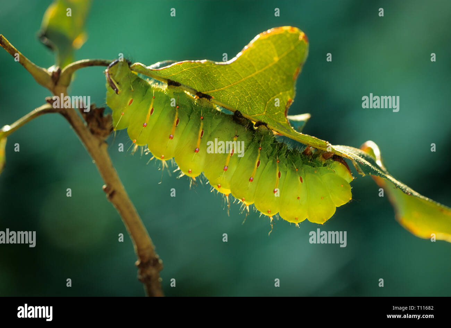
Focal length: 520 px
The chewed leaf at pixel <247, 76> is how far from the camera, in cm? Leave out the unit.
12.8
